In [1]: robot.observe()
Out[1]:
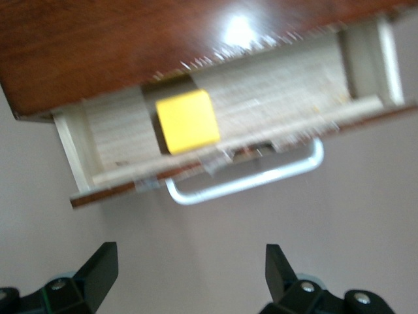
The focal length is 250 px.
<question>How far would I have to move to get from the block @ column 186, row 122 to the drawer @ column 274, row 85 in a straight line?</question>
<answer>~4.8 in</answer>
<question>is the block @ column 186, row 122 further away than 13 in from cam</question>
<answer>no</answer>
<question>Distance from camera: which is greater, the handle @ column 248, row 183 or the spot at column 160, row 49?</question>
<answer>the handle @ column 248, row 183</answer>
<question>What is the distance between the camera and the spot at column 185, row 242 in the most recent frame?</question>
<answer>~16.8 in</answer>
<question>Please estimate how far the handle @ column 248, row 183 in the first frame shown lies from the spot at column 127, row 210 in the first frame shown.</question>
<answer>~8.7 in</answer>
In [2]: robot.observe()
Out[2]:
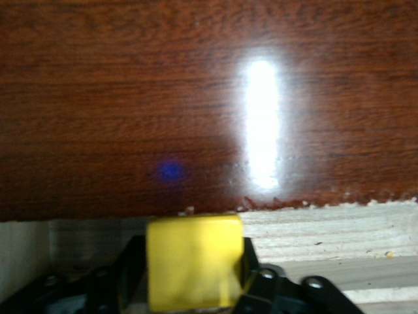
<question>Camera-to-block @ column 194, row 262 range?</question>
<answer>~5.0 in</answer>
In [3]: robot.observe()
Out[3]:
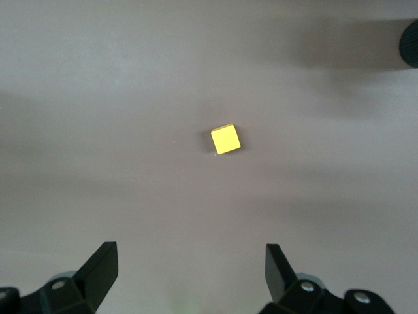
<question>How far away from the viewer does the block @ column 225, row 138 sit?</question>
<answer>~20.7 in</answer>
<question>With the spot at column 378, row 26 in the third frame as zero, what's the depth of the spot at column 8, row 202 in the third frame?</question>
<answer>~4.9 in</answer>
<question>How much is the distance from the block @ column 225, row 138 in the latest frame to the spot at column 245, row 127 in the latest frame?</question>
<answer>~2.6 in</answer>
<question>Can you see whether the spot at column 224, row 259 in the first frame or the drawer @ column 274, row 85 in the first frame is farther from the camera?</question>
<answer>the spot at column 224, row 259 in the first frame</answer>
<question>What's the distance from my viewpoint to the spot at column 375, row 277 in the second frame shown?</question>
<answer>~7.1 in</answer>
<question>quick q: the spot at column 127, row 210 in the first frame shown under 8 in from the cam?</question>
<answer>no</answer>
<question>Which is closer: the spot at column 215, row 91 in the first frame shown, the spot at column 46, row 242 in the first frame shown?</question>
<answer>the spot at column 215, row 91 in the first frame shown</answer>
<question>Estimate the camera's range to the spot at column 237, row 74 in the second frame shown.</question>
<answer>~3.7 in</answer>
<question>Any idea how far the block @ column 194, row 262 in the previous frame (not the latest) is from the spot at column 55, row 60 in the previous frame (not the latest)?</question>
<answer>~4.2 in</answer>
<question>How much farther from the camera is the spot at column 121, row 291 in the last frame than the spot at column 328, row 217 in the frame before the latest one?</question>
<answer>18.6 in</answer>
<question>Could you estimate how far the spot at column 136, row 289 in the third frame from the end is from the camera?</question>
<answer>~16.9 in</answer>
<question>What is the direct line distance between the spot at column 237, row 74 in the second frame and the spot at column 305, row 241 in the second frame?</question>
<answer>~6.0 in</answer>
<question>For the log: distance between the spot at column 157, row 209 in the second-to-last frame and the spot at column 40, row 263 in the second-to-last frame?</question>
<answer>~4.9 in</answer>
